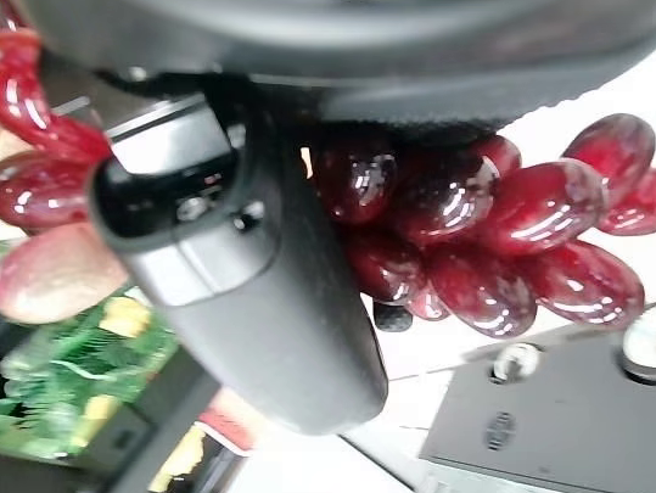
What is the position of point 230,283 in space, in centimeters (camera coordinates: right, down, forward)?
(-1.6, 0.6, 6.1)

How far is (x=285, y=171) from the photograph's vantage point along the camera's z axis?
6.4 centimetres

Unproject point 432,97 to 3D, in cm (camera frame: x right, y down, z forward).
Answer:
(1.8, -2.5, 6.2)

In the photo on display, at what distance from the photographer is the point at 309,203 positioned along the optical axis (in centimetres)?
7.1

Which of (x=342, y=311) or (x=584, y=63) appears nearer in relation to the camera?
(x=584, y=63)

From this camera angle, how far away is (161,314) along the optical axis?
0.067 meters

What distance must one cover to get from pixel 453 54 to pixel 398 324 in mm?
94

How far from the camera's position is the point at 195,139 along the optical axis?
58 millimetres

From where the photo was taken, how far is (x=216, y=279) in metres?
0.060

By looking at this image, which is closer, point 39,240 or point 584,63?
point 584,63

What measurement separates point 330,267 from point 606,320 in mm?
78

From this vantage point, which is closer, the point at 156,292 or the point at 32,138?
the point at 156,292

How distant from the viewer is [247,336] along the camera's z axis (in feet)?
0.229

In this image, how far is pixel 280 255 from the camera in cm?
6.3

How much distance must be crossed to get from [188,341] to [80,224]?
5.7cm

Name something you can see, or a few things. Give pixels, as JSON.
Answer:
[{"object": "glossy red grapes", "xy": [499, 241]}, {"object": "grey cabinet", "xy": [584, 430]}]

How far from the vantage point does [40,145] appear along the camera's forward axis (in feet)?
0.320

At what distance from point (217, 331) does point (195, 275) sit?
1.4 centimetres
